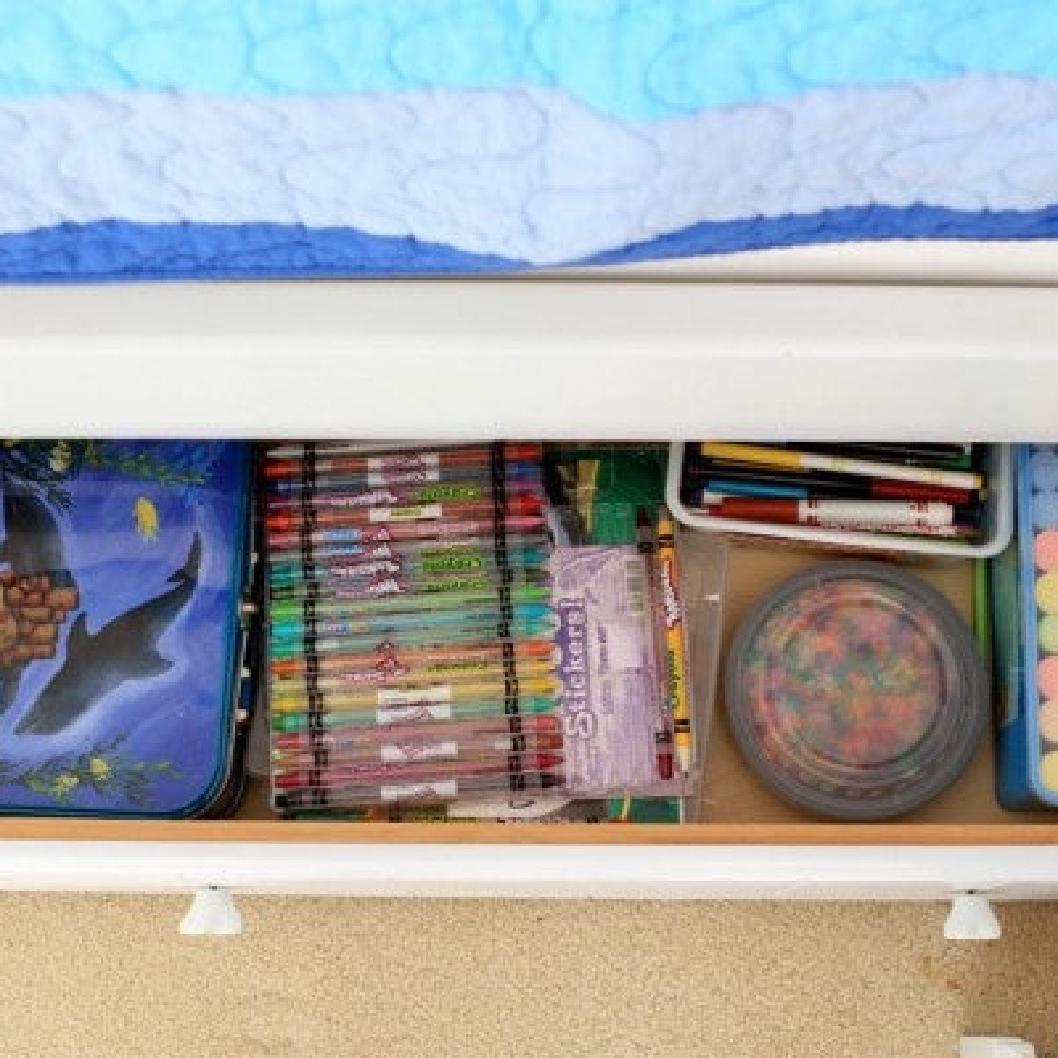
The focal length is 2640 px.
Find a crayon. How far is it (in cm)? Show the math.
Pixel: (408, 715)
Edges: (271, 723), (559, 704)
Span in the image = sqrt((559 - 271)^2 + (723 - 704)^2) = 289 px
Real span ≈ 16.6 cm
Distance from the camera = focal length * real span / span in the image = 2640 * 16.6 / 289 = 151.6 cm
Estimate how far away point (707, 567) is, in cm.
156.4
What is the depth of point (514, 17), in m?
1.156
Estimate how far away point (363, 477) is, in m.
1.543
